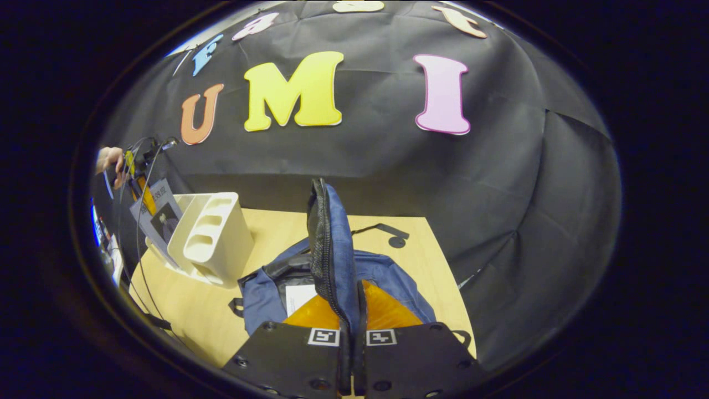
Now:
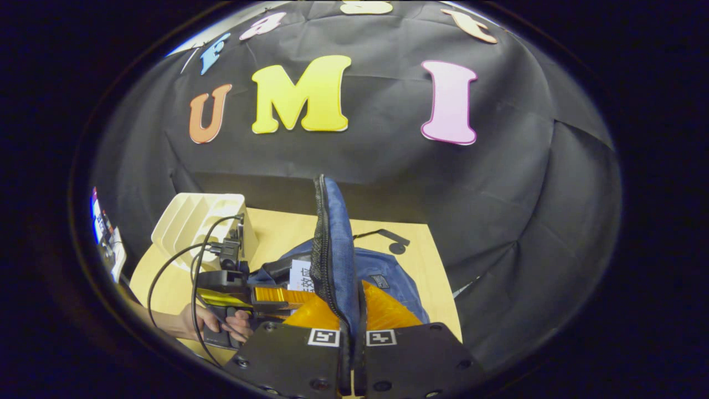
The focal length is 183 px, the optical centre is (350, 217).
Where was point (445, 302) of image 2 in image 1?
[450, 294]
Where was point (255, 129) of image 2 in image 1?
[247, 127]
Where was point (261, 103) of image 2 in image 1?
[253, 101]
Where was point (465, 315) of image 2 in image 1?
[471, 307]
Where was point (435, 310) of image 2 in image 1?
[441, 303]
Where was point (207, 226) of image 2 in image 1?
[201, 226]
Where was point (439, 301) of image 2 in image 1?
[444, 294]
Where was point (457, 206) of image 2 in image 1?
[454, 198]
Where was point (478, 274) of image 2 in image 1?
[480, 266]
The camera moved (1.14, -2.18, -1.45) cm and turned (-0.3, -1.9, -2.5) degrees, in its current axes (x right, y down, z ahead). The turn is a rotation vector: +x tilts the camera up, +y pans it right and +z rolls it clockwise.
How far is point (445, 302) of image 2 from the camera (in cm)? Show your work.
Match in image 1: (450, 294)
Lens distortion: too large to triangulate
Depth ≈ 37.9 cm
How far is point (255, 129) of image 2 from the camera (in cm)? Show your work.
Match in image 1: (247, 127)
Lens distortion: too large to triangulate
Depth ≈ 53.1 cm
